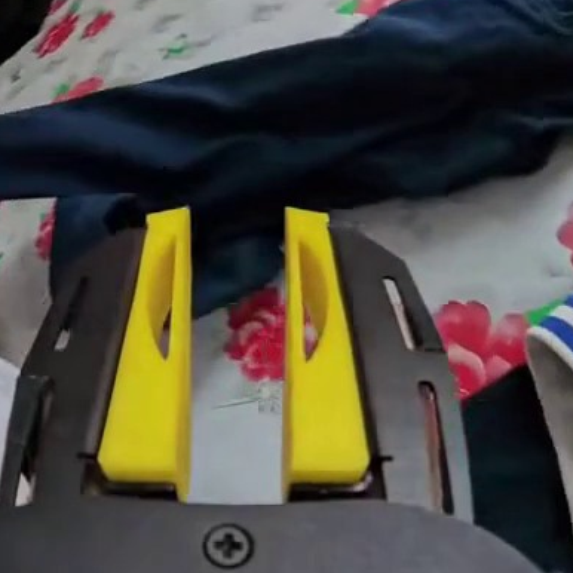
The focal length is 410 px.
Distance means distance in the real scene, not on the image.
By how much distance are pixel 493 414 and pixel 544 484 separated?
0.08m

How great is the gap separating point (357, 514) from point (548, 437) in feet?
1.16

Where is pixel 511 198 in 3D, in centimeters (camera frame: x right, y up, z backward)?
(23.3, 8.2, -39.4)

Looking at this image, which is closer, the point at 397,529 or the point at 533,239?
the point at 397,529

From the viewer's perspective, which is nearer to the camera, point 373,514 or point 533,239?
point 373,514

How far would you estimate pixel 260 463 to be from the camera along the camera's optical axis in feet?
1.31

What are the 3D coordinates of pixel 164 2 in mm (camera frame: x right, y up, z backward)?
(-246, 605, -729)

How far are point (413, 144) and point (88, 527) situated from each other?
0.42m

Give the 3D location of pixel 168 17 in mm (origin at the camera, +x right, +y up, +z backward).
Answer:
(-224, 540, -700)

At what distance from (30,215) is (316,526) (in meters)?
0.78

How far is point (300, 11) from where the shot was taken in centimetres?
56.9

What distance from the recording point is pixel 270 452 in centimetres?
40.1

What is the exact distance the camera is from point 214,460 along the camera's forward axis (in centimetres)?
41.4

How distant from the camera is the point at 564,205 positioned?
372mm

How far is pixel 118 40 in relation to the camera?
0.74 m

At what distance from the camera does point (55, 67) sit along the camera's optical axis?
0.82 metres

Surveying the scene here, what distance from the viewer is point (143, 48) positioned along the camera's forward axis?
69.4 cm

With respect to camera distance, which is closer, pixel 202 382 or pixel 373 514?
pixel 373 514

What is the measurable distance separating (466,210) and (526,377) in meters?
0.17

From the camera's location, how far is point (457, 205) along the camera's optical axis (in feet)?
1.35

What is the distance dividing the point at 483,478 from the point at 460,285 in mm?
176
